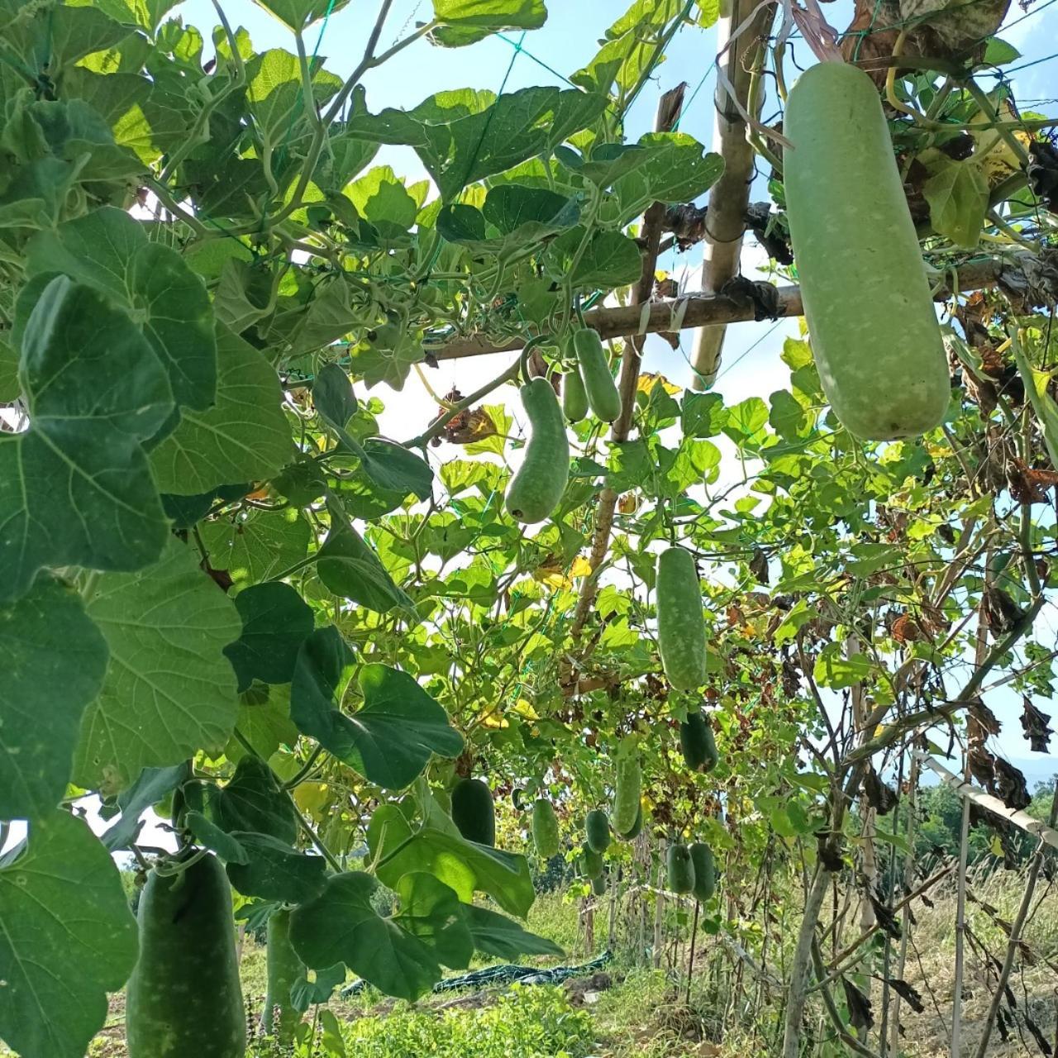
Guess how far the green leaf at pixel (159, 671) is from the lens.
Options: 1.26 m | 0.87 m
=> 1.26 m
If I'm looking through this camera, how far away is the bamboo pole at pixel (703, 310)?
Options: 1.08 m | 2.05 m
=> 2.05 m
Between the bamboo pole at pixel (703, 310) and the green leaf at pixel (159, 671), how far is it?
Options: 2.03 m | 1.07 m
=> 1.07 m
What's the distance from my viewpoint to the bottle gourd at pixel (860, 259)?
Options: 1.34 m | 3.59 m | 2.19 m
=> 1.34 m
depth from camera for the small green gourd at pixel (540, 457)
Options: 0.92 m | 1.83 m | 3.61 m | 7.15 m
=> 1.83 m
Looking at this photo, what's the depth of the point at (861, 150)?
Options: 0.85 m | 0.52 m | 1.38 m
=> 1.38 m
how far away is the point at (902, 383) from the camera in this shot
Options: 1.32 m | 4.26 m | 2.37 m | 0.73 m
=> 1.32 m
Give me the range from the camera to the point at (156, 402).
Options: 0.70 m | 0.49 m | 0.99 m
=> 0.99 m
